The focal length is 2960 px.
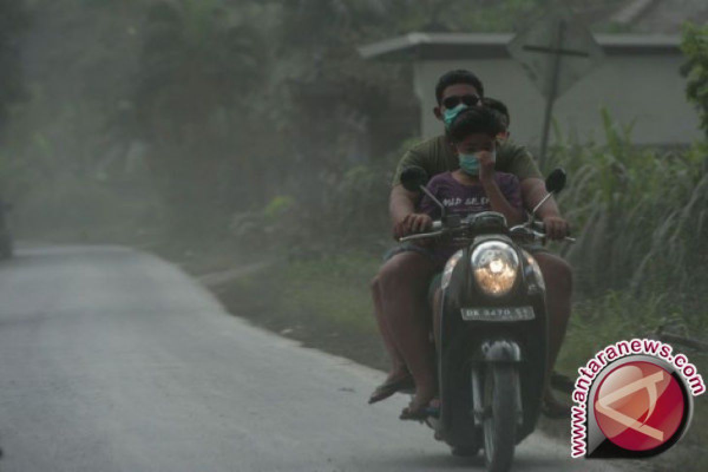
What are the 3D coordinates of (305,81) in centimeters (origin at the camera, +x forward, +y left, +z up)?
(6275, 103, 329)

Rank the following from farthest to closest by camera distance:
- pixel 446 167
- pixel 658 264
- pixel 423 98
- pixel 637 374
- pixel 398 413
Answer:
pixel 423 98, pixel 658 264, pixel 398 413, pixel 446 167, pixel 637 374

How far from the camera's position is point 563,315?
540 inches

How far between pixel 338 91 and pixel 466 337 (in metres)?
44.5

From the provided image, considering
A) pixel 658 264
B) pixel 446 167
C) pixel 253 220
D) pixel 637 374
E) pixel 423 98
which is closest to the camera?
pixel 637 374

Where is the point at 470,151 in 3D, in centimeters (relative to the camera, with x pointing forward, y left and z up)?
(1386, -55, 39)

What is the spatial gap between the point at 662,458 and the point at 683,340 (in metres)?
2.69

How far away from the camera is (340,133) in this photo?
2322 inches

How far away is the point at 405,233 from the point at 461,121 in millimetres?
583

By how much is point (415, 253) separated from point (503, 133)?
2.36 feet

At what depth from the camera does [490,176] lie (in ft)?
44.5

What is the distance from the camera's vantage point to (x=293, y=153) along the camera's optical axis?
65.9 metres

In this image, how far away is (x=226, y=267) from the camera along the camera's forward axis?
5509 centimetres

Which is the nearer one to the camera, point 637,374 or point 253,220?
point 637,374

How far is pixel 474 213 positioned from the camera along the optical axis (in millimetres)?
13820

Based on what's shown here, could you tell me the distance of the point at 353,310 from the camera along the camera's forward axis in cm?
3056

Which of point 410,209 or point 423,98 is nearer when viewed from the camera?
point 410,209

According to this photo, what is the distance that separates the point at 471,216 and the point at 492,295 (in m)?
0.61

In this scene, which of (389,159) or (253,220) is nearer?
(389,159)

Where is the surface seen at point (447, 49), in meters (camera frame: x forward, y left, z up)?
(46.03, -1.46, 2.91)

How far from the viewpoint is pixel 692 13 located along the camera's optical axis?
7269 centimetres

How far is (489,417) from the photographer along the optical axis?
1278 centimetres

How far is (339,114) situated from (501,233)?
46253 millimetres
